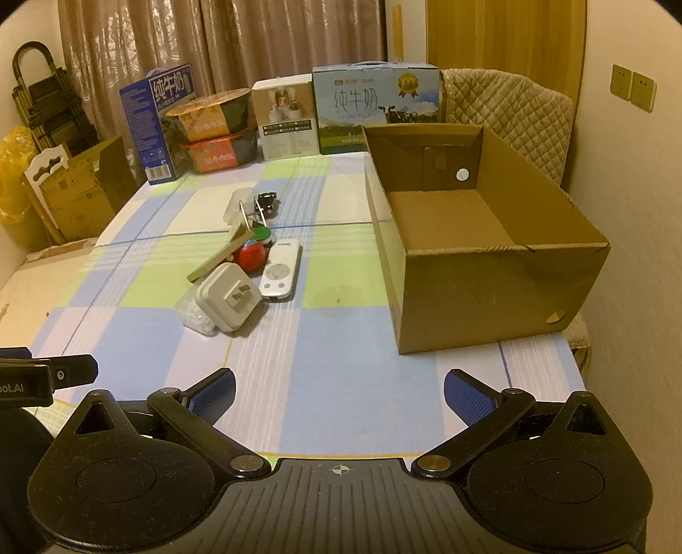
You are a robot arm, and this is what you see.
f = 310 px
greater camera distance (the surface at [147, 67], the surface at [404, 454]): the surface at [147, 67]
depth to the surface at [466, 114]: 69 centimetres
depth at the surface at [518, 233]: 41 centimetres
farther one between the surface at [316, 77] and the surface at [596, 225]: the surface at [596, 225]
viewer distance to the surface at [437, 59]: 63 centimetres
